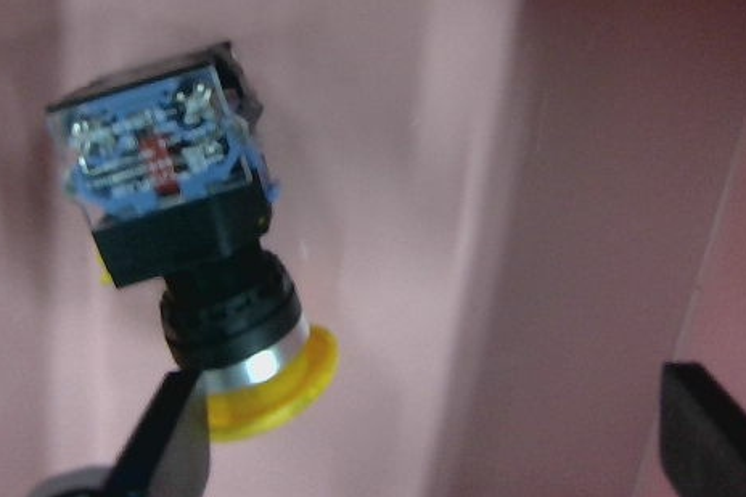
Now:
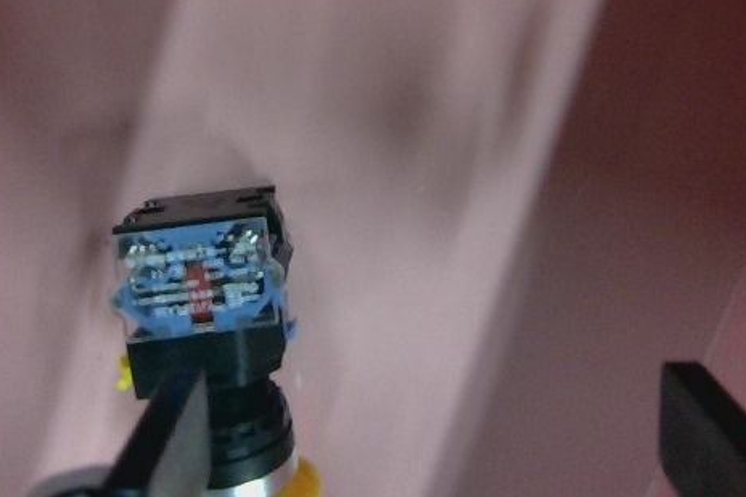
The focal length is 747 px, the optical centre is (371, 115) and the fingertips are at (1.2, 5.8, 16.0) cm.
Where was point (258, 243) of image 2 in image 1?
[212, 98]
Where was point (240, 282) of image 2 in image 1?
[199, 143]
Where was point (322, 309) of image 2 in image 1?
[307, 167]
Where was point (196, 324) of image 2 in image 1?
[163, 197]
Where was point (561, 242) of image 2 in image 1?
[560, 60]
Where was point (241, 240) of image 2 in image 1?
[193, 97]
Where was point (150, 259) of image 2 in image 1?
[96, 135]
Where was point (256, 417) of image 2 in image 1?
[250, 287]
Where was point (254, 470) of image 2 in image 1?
[258, 341]
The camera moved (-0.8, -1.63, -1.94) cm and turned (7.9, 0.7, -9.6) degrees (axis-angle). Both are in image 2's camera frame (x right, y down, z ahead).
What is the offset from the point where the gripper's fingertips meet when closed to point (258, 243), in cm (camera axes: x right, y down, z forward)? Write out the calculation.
In image 1: (212, 98)
Lens distortion: small
Corrected for the turn = (212, 98) rotated by (-7.9, -0.7, 9.6) degrees = (198, 174)
Disparity in y = 174 - 243 = -69 px
Pixels from centre = 174 - 115 = 59 px
Depth = (focal length * move down - pixels from centre * move ahead) / disparity = (747 * (-1.63) - 59 * (-1.94)) / (-69) = (-1217.61 - (-114.46)) / (-69) = -1103.15 / (-69) = 16.0 cm
Right of the camera = (x - centre x) * depth / focal length = (258 - 371) * 16.0 / 747 = -2.4 cm
Down from the camera = (y - centre y) * depth / focal length = (243 - 115) * 16.0 / 747 = 2.7 cm
Offset = (right, down, depth) - fingertips = (-2.4, 2.7, 16.0) - (1.2, 5.8, 16.0) = (-3.6, -3.1, 0.0) cm
Between the fingers? no
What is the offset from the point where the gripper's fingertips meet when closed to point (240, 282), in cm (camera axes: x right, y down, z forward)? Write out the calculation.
In image 1: (199, 143)
Lens distortion: small
Corrected for the turn = (199, 143) rotated by (-7.9, -0.7, 9.6) degrees = (176, 217)
Disparity in y = 217 - 282 = -65 px
Pixels from centre = 217 - 115 = 102 px
Depth = (focal length * move down - pixels from centre * move ahead) / disparity = (747 * (-1.63) - 102 * (-1.94)) / (-65) = (-1217.61 - (-197.88)) / (-65) = -1019.73 / (-65) = 15.7 cm
Right of the camera = (x - centre x) * depth / focal length = (240 - 371) * 15.7 / 747 = -2.8 cm
Down from the camera = (y - centre y) * depth / focal length = (282 - 115) * 15.7 / 747 = 3.5 cm
Offset = (right, down, depth) - fingertips = (-2.8, 3.5, 15.7) - (1.2, 5.8, 16.0) = (-4.0, -2.3, -0.3) cm
Between the fingers? no
